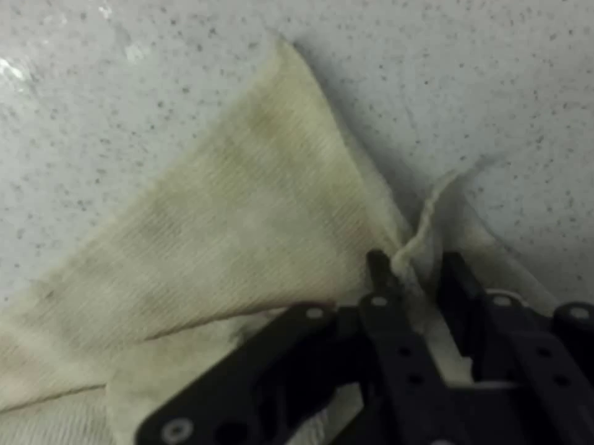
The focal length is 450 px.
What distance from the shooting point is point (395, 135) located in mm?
158

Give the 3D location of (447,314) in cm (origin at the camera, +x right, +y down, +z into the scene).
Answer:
(5.2, 3.2, 15.4)

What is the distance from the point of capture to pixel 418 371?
9.0 cm

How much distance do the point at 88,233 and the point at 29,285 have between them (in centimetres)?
3.0

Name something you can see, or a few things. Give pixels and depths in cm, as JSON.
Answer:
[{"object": "tabletop", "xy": [85, 124], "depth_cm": 15.7}]

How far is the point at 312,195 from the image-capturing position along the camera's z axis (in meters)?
0.158

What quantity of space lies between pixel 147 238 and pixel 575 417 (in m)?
0.134

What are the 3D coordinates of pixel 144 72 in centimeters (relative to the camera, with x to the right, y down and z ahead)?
(-5.0, -5.0, 15.3)

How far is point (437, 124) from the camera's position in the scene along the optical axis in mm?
157

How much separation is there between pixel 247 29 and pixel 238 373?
0.109 m

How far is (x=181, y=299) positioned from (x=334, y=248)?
0.057m

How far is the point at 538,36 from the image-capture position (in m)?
0.150

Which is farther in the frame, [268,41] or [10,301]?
[10,301]

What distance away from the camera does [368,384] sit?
0.356 feet

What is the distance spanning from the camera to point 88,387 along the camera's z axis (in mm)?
171

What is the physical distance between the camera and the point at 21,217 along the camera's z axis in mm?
165
